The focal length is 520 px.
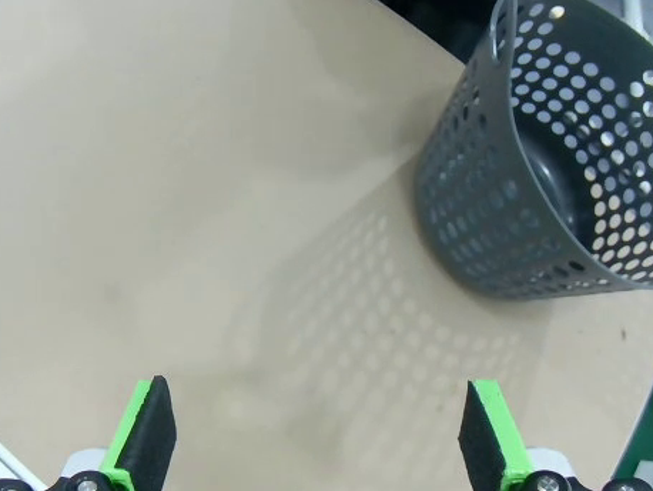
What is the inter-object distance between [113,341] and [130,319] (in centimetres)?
2.4

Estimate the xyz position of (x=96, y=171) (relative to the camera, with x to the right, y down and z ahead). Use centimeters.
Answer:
(-20.5, -6.5, 42.4)

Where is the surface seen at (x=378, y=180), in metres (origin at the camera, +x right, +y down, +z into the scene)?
(0.049, -0.061, 0.484)

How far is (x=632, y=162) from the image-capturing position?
42.3cm

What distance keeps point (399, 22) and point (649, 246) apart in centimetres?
35.9

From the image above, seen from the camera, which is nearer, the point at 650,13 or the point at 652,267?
the point at 652,267

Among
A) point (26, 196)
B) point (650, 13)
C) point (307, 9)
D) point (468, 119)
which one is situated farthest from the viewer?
point (650, 13)

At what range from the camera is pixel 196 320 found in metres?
0.412

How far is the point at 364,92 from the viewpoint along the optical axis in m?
0.507

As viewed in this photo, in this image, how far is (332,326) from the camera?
1.433 ft

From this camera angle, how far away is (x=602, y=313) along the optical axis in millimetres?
506

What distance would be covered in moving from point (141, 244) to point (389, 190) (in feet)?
0.760

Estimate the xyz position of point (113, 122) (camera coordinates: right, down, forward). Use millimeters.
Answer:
(-197, -114, 440)

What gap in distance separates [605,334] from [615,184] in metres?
0.166

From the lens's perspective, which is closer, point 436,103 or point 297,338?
point 297,338

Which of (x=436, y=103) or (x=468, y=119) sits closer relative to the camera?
(x=468, y=119)

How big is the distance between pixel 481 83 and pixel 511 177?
0.227ft

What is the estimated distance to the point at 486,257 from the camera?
394 mm

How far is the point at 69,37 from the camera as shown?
1.483ft

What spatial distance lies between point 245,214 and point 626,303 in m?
0.430

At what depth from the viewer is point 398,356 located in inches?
17.44

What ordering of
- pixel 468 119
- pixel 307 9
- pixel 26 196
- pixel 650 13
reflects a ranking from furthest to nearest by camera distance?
pixel 650 13, pixel 307 9, pixel 26 196, pixel 468 119

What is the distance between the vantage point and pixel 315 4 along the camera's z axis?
526mm
